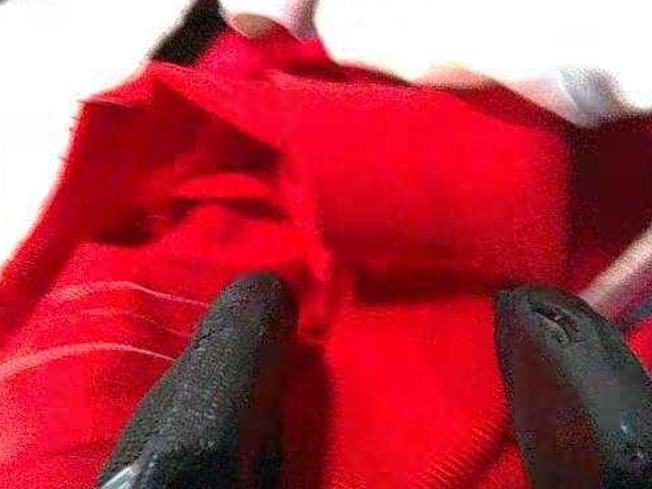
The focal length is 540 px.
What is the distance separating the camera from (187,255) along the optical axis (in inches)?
5.03

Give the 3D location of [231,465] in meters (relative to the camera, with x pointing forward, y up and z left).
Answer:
(0.060, -0.025, 0.011)

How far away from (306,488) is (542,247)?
56 mm

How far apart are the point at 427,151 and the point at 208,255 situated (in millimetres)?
60

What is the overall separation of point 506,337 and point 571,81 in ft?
0.134

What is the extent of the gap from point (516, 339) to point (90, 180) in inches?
4.39

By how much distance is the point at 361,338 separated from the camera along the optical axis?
0.339ft

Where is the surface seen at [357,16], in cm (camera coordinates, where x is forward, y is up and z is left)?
(10.3, 4.3, -0.6)

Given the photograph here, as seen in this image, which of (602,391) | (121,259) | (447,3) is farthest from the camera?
(121,259)

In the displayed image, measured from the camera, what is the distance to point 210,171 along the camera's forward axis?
13.9 centimetres

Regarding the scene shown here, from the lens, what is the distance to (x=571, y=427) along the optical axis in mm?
66

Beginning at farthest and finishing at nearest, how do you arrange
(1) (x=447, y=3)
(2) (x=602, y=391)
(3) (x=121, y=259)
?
1. (3) (x=121, y=259)
2. (1) (x=447, y=3)
3. (2) (x=602, y=391)

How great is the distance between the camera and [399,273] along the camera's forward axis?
0.339 ft

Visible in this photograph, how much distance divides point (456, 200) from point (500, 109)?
1.7 centimetres

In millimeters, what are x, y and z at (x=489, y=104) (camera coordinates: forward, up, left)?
(90, 23, -27)

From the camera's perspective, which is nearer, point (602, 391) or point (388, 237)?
point (602, 391)

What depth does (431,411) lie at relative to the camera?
9.1cm

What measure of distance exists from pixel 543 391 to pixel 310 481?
3.9 cm

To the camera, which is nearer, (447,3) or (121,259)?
(447,3)

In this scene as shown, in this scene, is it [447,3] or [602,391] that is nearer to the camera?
[602,391]

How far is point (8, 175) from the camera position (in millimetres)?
175

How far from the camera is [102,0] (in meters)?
0.206

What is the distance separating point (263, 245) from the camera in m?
0.129
